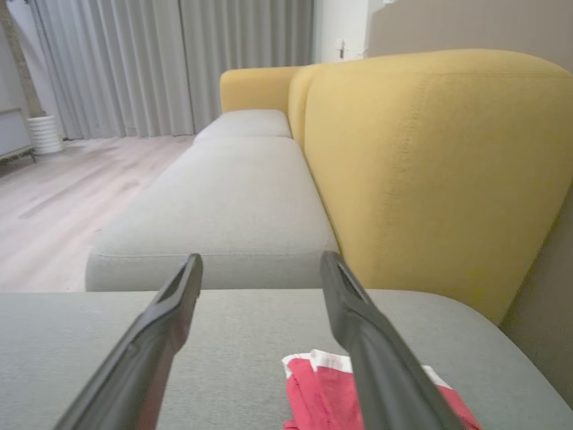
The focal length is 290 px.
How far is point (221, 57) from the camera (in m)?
3.238
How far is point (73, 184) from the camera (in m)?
2.103
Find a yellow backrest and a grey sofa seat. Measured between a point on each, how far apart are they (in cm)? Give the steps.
Yellow backrest: pixel (446, 129), depth ~ 40.4 cm
Grey sofa seat: pixel (229, 208), depth ~ 72.7 cm
Gap across the image ~ 34.2 cm
Depth gap = 72.7 - 40.4 = 32.3 cm
Straight-line distance = sqrt(gap across the image**2 + depth gap**2) = sqrt(34.2**2 + 32.3**2) = 47.0 cm
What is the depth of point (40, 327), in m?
0.381
